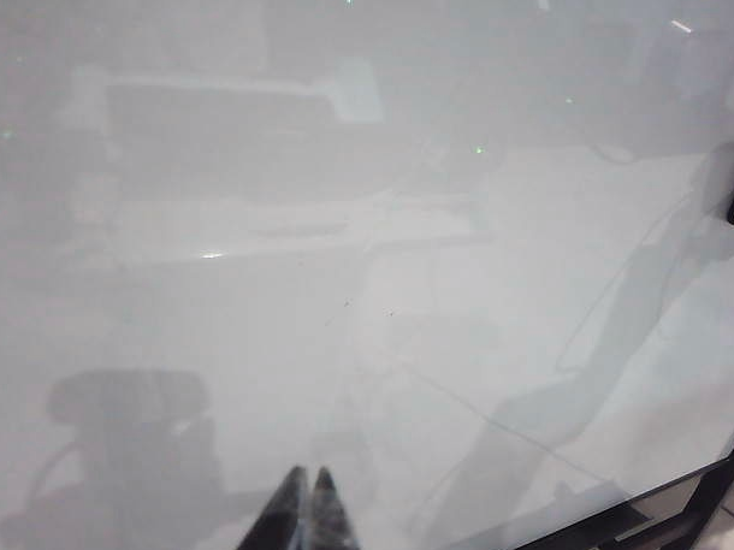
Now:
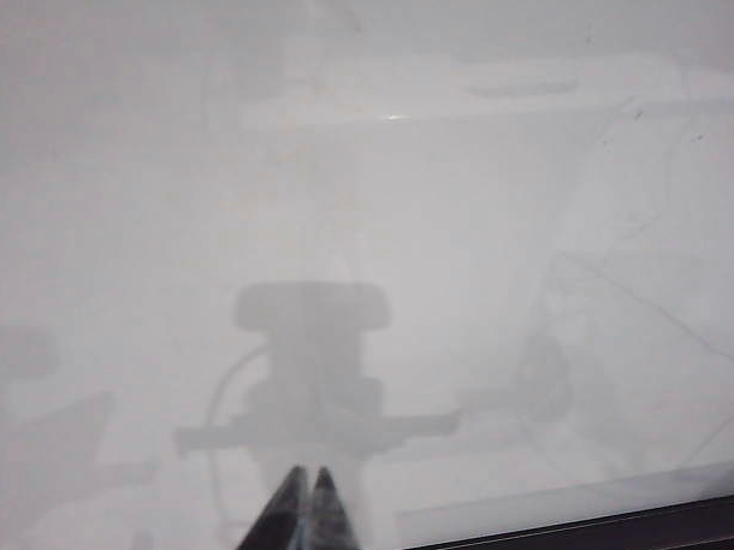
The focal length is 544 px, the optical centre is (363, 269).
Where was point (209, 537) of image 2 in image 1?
out of view
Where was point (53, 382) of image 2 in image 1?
out of view
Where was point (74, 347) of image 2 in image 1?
out of view
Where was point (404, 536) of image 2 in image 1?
out of view
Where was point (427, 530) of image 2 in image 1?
out of view
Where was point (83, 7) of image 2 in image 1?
out of view
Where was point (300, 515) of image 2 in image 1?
on the gripper
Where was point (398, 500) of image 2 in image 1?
out of view
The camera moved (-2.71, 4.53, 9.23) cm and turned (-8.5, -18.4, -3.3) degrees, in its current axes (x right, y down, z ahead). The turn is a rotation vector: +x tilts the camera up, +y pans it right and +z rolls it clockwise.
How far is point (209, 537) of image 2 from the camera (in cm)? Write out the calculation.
Same point in image 1: out of view, so can't triangulate
Depth ≈ 35.5 cm
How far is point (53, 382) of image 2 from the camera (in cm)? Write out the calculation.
Same point in image 1: out of view, so can't triangulate
Depth ≈ 33.2 cm
